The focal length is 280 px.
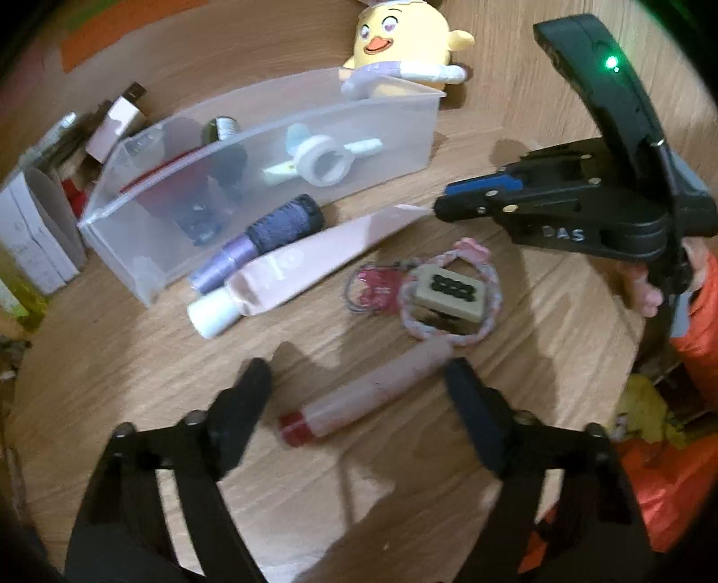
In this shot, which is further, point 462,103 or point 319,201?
point 462,103

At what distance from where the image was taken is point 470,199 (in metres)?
0.15

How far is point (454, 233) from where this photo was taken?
0.17 meters

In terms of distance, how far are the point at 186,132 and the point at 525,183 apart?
299mm

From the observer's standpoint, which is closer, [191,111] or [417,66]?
[191,111]

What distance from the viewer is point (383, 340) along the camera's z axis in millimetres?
133

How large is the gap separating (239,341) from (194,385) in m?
0.04

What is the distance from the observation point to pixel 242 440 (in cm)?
7.6

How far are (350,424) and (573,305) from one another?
0.15 m

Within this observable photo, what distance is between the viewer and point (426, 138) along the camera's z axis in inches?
7.74

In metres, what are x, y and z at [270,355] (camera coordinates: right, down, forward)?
(-0.044, 0.033, 0.129)

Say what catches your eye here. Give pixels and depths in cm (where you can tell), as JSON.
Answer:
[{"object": "mahjong tile", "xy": [448, 294], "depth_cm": 12.6}, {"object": "red cap", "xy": [298, 430], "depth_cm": 9.5}, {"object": "clear plastic bin", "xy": [404, 148]}, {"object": "purple bottle", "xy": [269, 237], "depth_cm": 14.7}, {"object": "yellow duck plush", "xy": [404, 40]}, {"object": "pink tube", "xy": [310, 265], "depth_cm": 14.1}]

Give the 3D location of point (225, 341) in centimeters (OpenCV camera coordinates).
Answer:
(-7.2, 2.8, 13.4)

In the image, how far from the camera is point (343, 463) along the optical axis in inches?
3.92

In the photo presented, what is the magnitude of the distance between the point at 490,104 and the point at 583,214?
13.48 inches

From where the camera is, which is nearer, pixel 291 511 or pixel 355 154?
pixel 291 511

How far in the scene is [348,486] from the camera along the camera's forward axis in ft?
0.31

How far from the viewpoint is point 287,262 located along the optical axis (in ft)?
0.47
